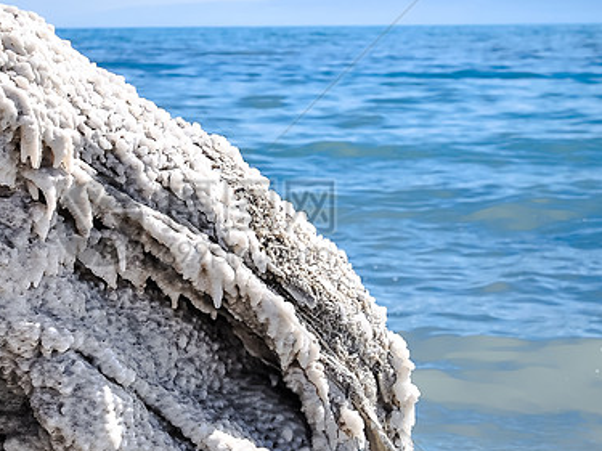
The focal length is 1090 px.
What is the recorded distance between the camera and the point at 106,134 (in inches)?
80.9

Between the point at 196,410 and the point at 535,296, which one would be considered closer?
the point at 196,410

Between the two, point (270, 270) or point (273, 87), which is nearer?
point (270, 270)

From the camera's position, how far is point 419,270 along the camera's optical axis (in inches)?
294

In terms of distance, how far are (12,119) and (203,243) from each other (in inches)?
17.1

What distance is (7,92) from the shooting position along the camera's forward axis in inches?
72.6

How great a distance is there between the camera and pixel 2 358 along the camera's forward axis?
72.7 inches

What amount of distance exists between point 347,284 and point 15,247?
2.64 feet

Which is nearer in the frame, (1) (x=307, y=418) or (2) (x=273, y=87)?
(1) (x=307, y=418)

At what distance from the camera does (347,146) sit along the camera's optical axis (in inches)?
489

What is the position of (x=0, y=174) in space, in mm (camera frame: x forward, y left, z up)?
(1830, 514, 88)

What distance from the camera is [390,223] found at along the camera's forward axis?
8.99m

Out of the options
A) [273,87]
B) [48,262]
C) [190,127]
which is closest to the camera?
[48,262]

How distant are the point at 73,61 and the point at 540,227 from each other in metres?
7.35

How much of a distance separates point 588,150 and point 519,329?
7.53 meters

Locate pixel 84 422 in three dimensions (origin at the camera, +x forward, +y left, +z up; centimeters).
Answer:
(185, 37, -34)

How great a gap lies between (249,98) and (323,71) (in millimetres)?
6948

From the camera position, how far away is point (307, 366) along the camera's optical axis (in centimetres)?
215

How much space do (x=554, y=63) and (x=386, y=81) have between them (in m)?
7.08

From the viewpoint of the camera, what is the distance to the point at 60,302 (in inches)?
75.7

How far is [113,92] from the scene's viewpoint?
219 cm

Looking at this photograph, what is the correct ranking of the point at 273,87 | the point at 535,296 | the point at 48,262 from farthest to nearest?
the point at 273,87, the point at 535,296, the point at 48,262

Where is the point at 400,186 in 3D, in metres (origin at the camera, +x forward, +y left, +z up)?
(10.47, -0.93, 0.36)
